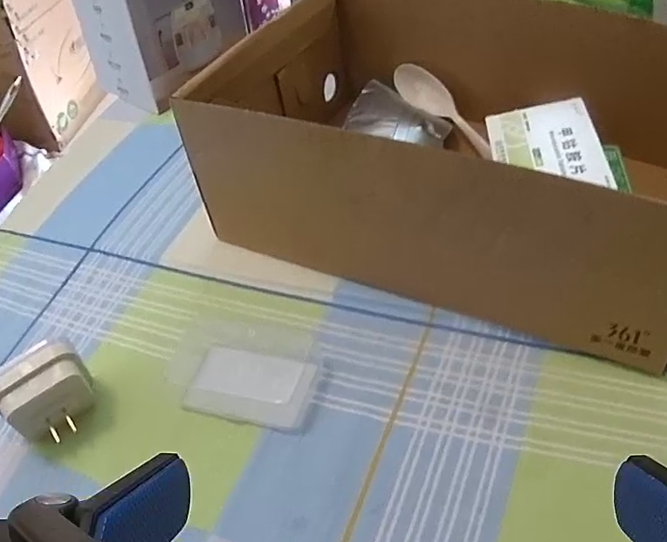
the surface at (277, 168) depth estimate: 394 mm
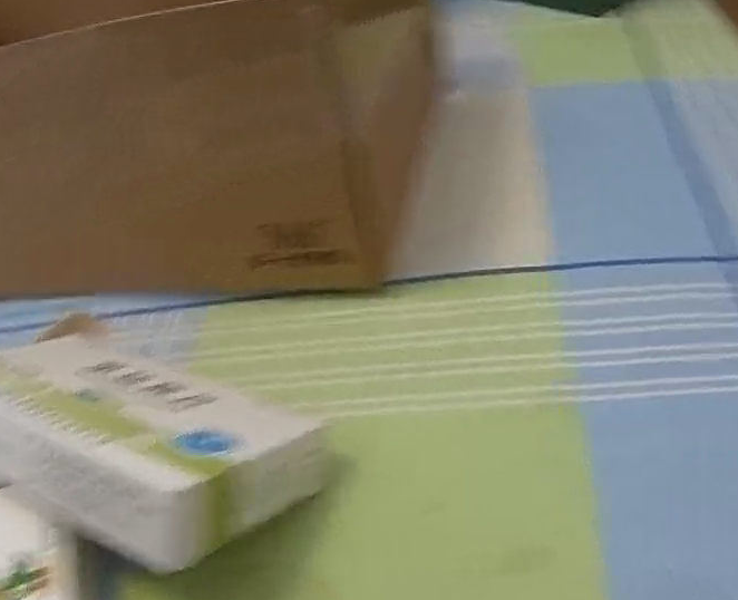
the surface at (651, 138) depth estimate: 404 mm
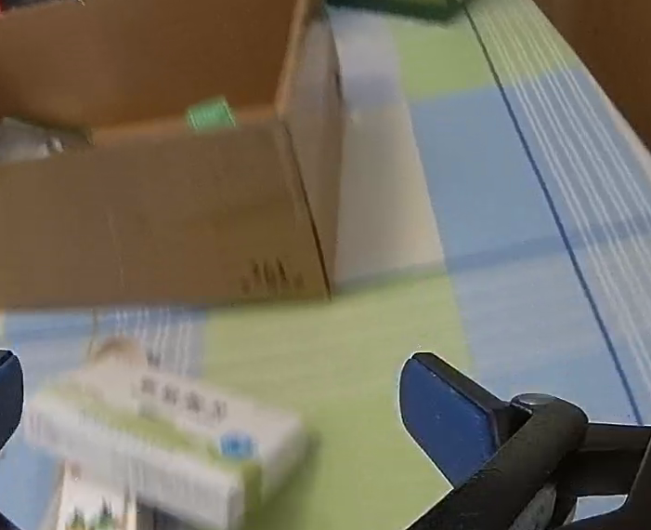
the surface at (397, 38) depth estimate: 590 mm
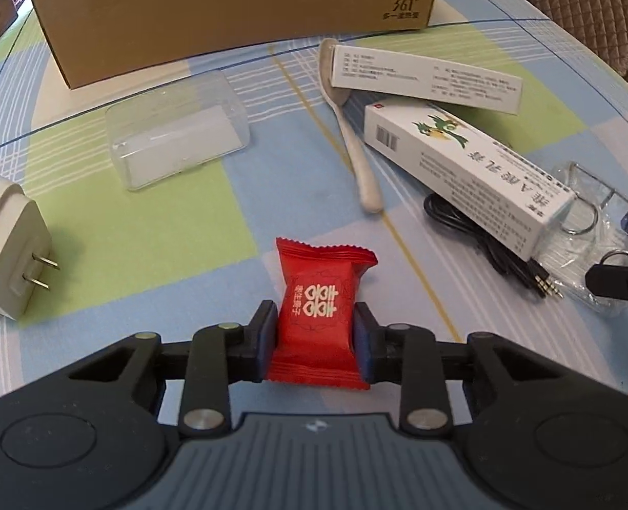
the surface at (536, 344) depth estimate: 169 mm
